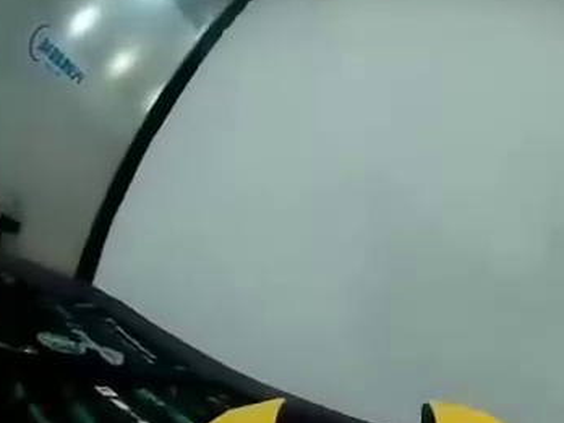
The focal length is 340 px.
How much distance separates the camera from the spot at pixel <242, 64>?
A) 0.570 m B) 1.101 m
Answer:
B)
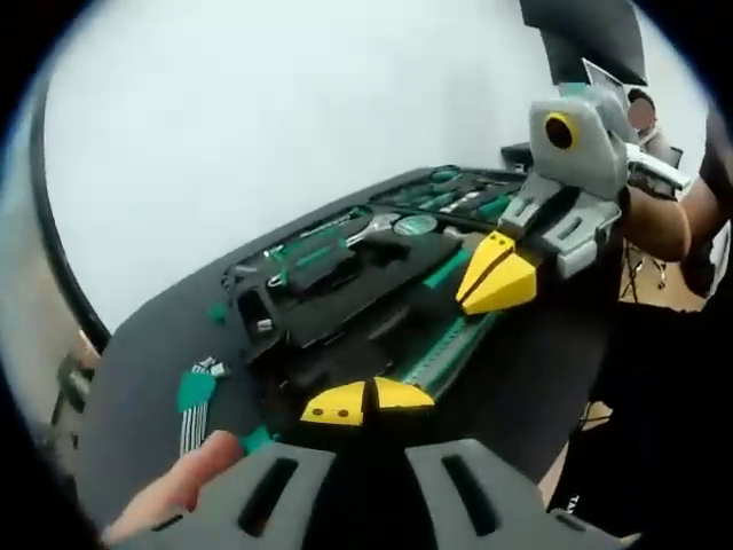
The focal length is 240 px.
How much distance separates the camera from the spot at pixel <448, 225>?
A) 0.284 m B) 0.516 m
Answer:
A)
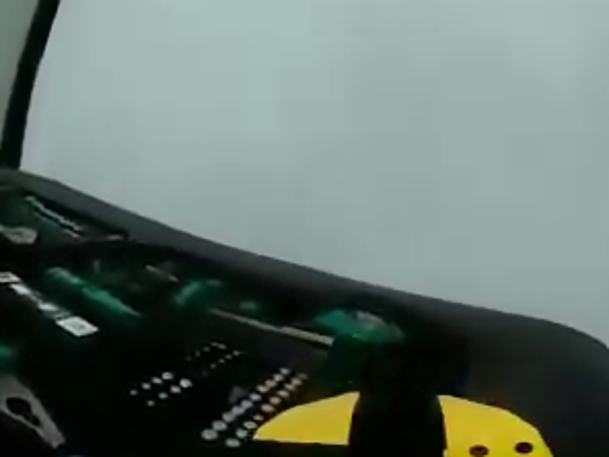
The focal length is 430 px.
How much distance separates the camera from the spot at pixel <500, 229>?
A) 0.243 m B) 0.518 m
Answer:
B)
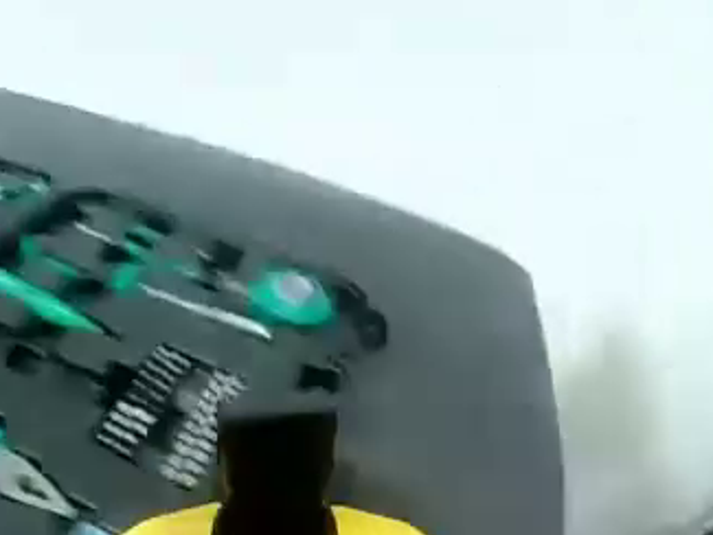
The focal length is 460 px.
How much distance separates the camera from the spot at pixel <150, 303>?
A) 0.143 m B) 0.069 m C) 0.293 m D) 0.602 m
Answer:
C)
